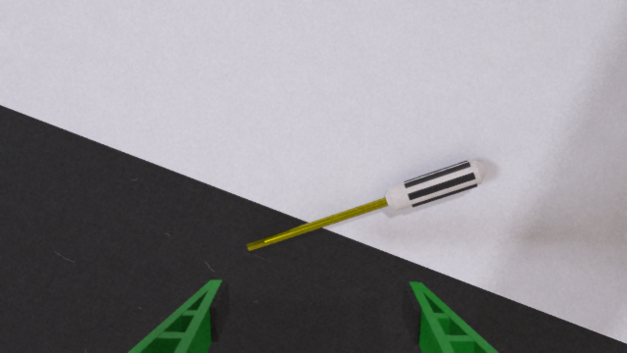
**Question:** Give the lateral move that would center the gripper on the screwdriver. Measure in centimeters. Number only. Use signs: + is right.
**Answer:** 3.7

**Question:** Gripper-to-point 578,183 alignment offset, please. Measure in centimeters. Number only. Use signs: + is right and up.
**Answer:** (12.2, 3.1)

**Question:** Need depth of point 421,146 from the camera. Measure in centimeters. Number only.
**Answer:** 19.5

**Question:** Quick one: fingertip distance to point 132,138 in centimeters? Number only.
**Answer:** 10.8

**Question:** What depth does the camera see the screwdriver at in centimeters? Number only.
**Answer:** 19.6

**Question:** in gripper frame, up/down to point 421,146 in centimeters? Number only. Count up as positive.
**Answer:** 4.9

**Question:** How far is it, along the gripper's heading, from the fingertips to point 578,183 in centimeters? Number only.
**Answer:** 5.2

